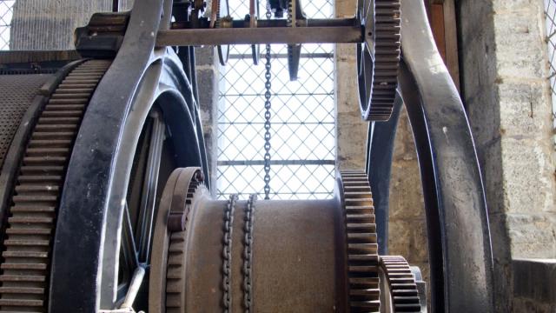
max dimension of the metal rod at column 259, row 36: 0.7 meters
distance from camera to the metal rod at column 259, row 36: 3.0 meters
